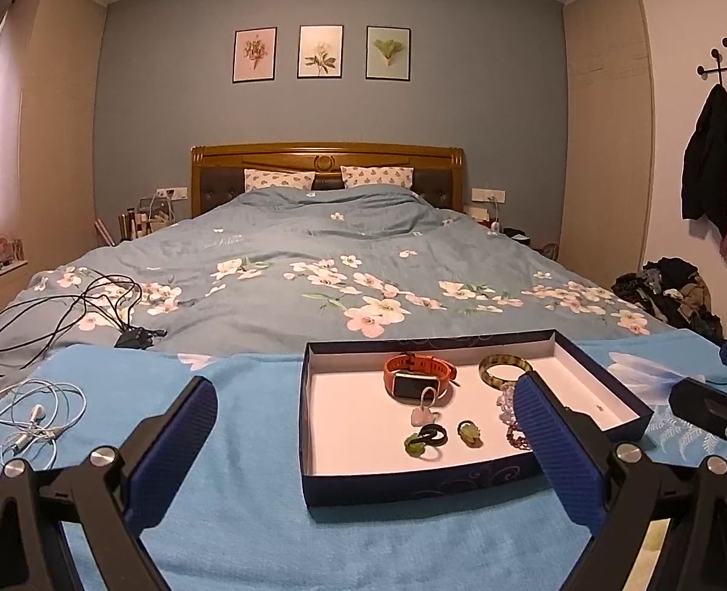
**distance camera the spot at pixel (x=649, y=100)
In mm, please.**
About 1371 millimetres

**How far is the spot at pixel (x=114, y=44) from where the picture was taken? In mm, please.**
About 1838 millimetres

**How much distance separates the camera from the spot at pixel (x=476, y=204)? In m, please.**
About 2.441 metres

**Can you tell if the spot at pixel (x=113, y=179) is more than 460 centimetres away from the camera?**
No

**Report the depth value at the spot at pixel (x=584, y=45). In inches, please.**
About 71.1 inches

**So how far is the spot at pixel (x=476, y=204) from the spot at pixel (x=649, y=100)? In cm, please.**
About 142.1 centimetres

